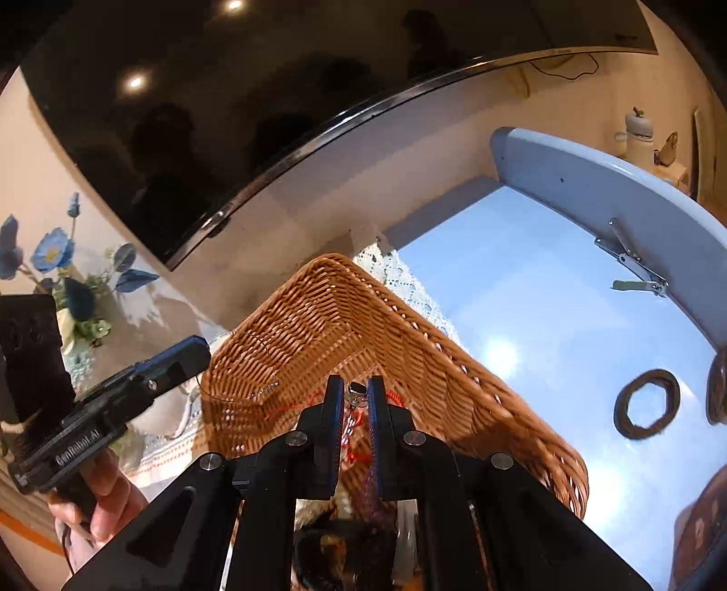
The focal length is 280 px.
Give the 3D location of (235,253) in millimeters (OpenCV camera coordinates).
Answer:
(-156, -73, 329)

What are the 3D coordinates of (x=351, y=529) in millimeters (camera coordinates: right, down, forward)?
(-4, 118, 119)

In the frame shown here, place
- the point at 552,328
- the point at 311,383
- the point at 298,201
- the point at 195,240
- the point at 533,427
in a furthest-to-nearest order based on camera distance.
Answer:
1. the point at 298,201
2. the point at 311,383
3. the point at 195,240
4. the point at 552,328
5. the point at 533,427

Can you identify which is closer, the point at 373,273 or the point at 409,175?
the point at 373,273

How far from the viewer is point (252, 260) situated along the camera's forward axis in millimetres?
341

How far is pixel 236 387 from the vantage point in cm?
26.4

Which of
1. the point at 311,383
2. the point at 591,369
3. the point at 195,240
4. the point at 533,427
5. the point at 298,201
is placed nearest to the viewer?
the point at 533,427

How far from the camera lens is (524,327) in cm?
19.0

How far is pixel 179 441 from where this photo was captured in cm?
32.2

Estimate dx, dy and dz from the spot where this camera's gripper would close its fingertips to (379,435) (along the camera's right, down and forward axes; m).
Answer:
(0.005, 0.002, -0.049)

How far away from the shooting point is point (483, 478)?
6.1cm

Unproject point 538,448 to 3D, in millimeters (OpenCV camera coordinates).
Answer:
(76, 57, 89)

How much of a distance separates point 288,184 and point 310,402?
23.8 centimetres

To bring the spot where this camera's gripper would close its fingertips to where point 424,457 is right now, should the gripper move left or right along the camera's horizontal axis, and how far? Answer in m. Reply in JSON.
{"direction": "right", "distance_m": 0.017}

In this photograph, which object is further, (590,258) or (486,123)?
(486,123)

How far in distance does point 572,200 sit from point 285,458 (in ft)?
1.00

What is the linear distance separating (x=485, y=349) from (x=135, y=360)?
1.717 feet

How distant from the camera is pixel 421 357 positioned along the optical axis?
162 millimetres

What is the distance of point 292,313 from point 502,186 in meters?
0.30

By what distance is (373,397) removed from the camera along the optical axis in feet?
0.34

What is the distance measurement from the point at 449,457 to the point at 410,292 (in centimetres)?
20.9

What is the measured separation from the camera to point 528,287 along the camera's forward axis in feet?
0.68

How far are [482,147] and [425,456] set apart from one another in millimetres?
390

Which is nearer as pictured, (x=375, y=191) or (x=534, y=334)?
(x=534, y=334)

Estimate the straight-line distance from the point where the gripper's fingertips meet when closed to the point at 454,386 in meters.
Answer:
0.05

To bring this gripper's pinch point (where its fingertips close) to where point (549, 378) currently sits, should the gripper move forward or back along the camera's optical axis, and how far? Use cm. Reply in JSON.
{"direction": "forward", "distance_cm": 2.7}

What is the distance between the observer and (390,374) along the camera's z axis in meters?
0.21
